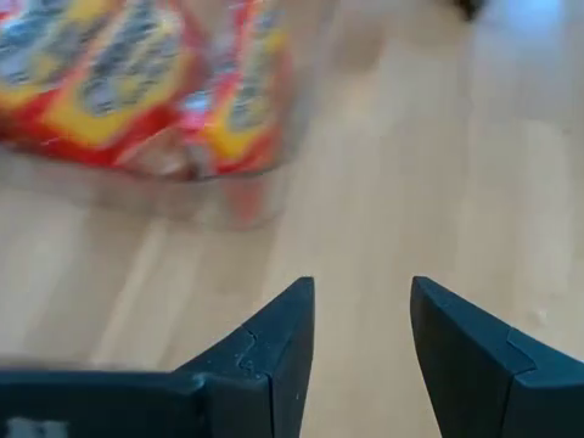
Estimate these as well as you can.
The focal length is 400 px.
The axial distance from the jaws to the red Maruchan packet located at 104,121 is 14 centimetres.
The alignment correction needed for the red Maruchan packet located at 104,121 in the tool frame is 14 centimetres to the left and 3 centimetres up.
